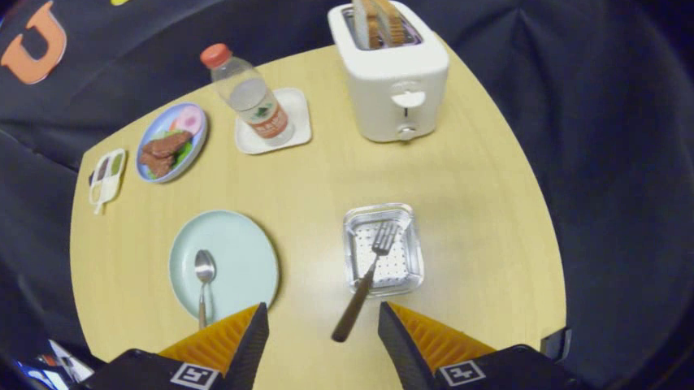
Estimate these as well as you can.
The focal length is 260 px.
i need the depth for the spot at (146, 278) It's roughly 36.3 centimeters from the lens.
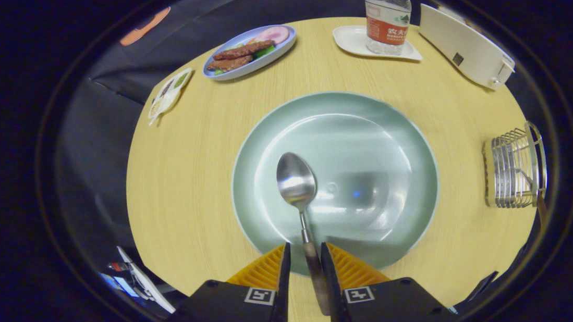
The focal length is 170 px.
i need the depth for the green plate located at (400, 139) It's roughly 13.7 centimeters from the lens.
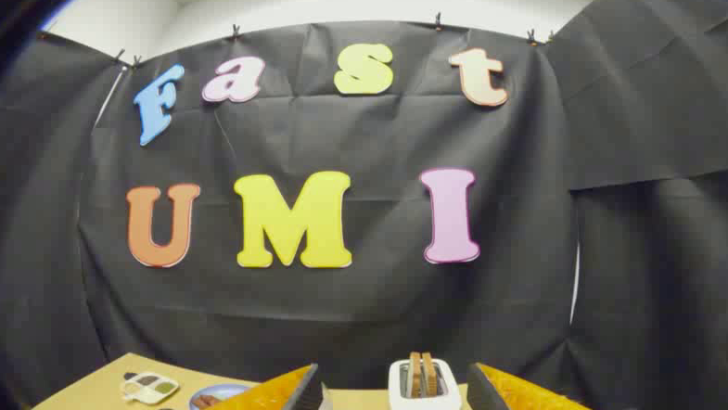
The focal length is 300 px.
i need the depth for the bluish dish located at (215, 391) It's roughly 53.3 centimeters from the lens.
